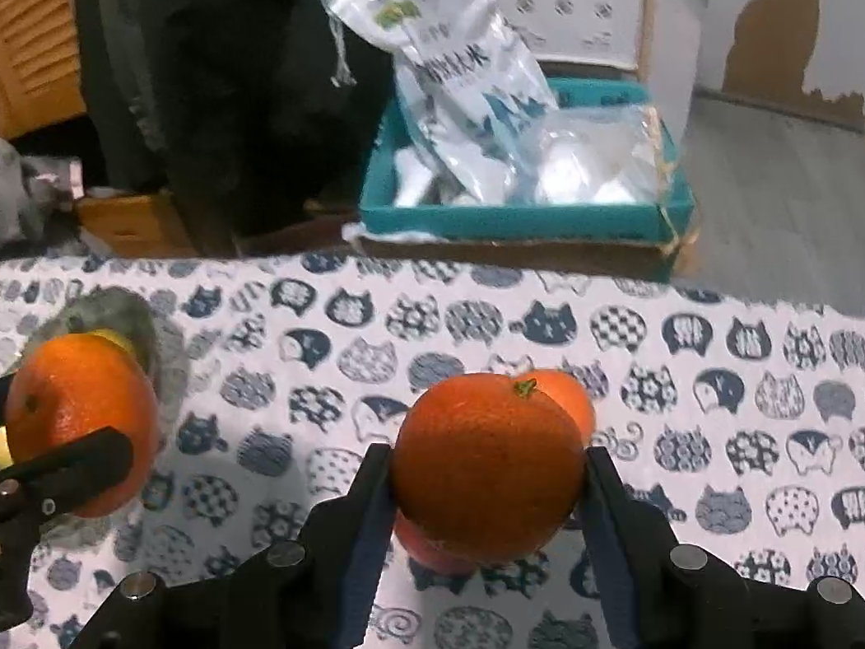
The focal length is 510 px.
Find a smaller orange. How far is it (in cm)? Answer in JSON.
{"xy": [487, 469], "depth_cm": 10.0}
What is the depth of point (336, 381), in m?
0.35
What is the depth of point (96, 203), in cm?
80.5
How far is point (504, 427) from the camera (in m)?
0.10
